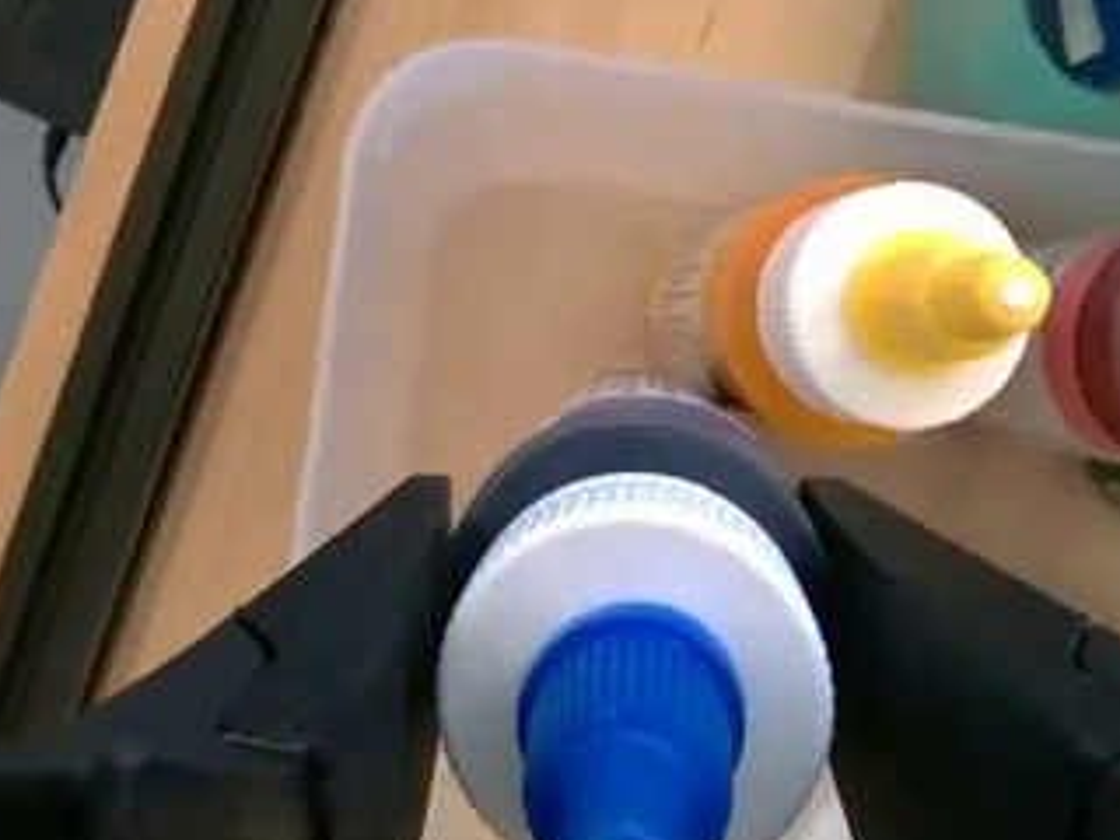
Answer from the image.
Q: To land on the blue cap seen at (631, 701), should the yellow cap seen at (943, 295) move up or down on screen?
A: down
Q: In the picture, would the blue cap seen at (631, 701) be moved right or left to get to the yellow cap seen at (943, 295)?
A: right
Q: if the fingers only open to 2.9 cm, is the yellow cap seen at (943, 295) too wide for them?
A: No
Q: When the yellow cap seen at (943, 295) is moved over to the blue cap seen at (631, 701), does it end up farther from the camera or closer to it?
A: closer
